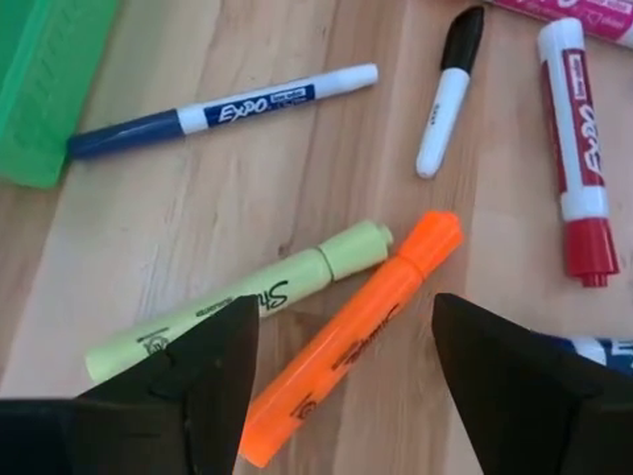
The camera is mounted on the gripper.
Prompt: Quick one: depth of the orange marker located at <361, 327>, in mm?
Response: 159

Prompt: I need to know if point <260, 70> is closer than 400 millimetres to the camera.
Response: Yep

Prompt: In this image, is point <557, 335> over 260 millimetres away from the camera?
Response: Nope

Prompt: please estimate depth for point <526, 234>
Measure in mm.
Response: 188

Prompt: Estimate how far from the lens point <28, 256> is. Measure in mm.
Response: 170

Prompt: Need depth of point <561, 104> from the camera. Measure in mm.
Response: 189

